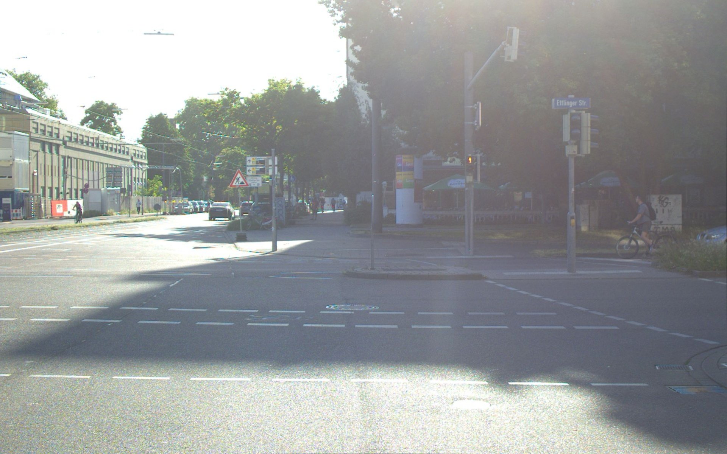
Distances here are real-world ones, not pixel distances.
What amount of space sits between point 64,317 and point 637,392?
27.7ft

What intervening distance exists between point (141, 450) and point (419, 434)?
1.94 metres

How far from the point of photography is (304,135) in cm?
7676

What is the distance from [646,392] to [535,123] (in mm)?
33942

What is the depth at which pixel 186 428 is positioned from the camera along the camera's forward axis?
352 inches

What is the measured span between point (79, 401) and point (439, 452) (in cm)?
321

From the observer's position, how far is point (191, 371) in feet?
39.3

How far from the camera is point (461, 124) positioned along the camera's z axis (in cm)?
4530

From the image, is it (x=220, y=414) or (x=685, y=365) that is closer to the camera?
(x=220, y=414)

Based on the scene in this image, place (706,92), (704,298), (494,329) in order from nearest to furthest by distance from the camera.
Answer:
(494,329)
(704,298)
(706,92)

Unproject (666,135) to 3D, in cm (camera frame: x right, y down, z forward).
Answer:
(1089, -308, 4631)

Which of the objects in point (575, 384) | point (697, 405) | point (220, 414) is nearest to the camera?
point (220, 414)

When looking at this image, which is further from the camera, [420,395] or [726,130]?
[726,130]

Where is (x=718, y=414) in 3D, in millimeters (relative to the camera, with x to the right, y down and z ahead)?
(2783, 1483, 10101)

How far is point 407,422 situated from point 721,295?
12.6 m

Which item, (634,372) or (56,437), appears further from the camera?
(634,372)

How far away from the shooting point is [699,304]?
19.6m

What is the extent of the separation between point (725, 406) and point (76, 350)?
6576 millimetres

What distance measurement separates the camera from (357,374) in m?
12.0

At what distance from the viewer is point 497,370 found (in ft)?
40.4

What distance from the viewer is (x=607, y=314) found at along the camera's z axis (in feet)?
59.3

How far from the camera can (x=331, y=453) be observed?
26.9 ft

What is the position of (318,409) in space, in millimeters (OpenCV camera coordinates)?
(-327, 1411, 9864)
